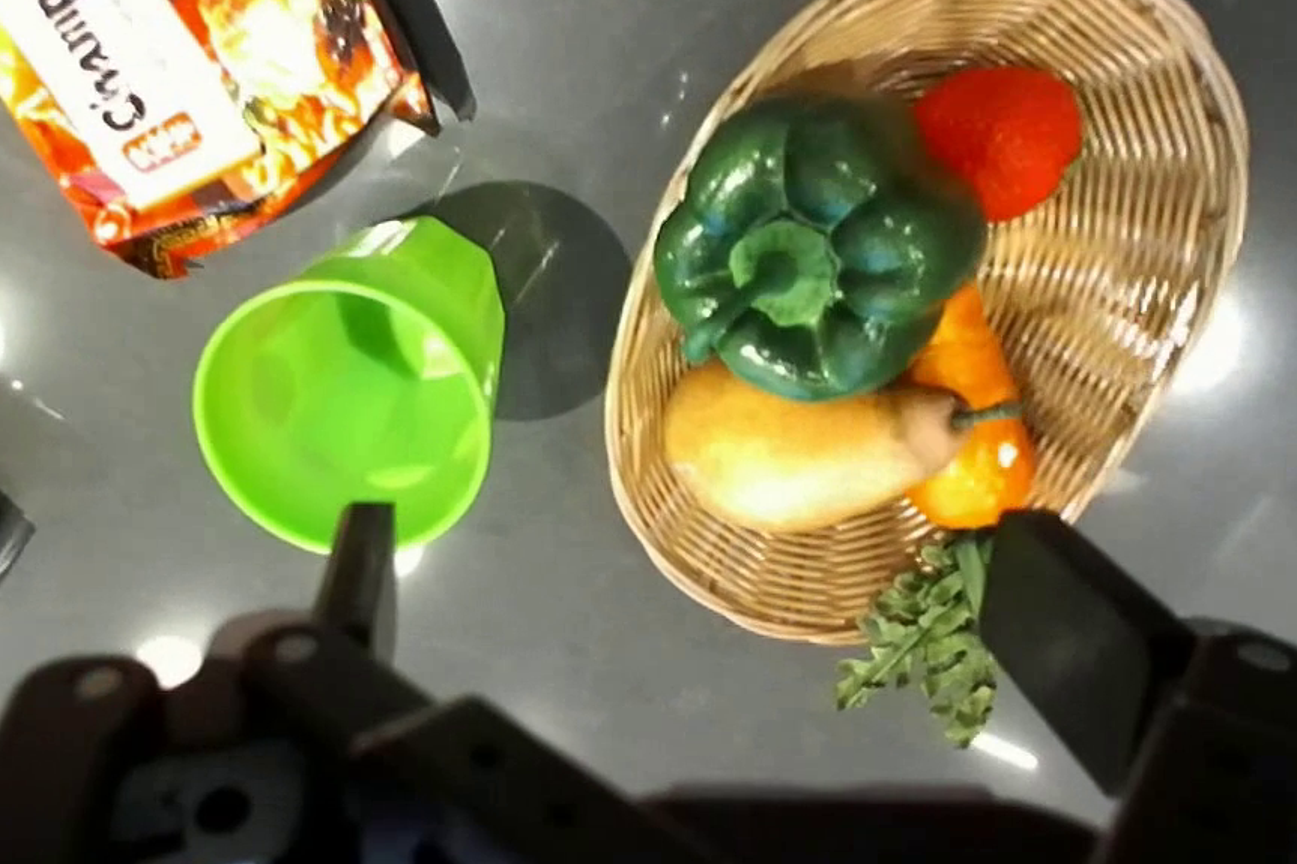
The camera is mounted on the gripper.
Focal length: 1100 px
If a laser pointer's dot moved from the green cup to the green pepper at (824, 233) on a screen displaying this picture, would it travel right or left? right
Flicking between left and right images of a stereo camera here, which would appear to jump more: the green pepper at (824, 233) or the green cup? the green pepper
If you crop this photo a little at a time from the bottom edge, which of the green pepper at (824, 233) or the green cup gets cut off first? the green cup
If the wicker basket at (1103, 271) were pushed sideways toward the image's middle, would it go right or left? left
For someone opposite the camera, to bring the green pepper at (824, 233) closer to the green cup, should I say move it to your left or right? right
